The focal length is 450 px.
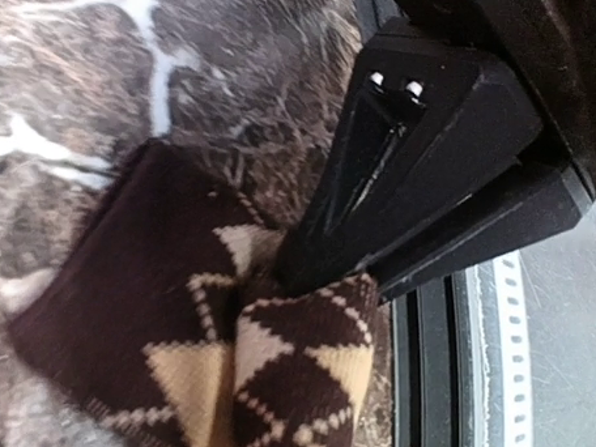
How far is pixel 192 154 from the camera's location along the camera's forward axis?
0.435ft

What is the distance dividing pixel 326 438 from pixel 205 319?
0.041 m

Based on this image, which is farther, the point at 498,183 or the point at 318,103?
the point at 318,103

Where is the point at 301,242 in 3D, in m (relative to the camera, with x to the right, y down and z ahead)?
(0.001, 0.005, 0.114)

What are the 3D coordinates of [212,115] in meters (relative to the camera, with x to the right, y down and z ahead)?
(-0.027, -0.035, 0.142)

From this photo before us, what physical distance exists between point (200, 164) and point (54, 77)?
0.051 meters

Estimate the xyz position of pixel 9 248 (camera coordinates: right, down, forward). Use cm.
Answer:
(-6.8, 0.5, 9.1)

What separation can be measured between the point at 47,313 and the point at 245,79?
10.5cm

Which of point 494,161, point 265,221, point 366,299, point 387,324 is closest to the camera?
point 494,161

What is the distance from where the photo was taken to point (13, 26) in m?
0.105

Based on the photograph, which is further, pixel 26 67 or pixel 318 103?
pixel 318 103

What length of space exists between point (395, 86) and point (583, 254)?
35.2cm

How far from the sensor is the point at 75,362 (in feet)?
0.301

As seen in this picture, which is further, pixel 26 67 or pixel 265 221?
pixel 265 221

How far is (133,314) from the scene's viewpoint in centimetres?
10.1

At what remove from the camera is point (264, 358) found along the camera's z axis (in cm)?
9.7

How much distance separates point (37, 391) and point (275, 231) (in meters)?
0.082

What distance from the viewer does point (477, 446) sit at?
0.179m

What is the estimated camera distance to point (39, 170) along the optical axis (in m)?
0.101

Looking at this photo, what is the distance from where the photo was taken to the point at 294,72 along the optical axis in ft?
0.575

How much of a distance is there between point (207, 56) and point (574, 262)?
33.8 centimetres

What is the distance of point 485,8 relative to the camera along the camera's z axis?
0.071 m

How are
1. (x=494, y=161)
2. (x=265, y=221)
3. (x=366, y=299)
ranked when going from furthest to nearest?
(x=265, y=221) → (x=366, y=299) → (x=494, y=161)
